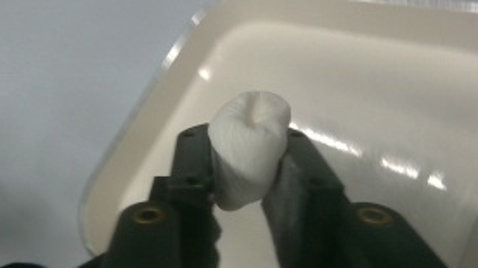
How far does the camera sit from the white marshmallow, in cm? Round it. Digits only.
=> 9
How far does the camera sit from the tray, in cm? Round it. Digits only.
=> 15
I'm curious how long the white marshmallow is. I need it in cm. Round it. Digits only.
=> 3
